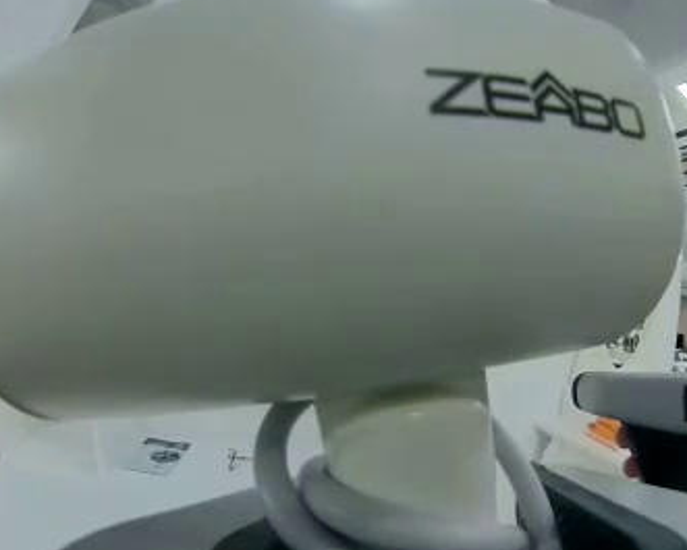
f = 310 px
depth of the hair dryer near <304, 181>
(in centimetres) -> 4.9cm
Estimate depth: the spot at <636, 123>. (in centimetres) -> 4.9cm
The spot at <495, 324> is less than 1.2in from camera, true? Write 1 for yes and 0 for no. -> 0
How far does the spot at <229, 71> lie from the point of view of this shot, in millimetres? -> 50mm
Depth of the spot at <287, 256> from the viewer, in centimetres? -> 5.0cm
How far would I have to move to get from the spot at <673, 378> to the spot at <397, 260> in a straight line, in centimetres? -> 15.2cm
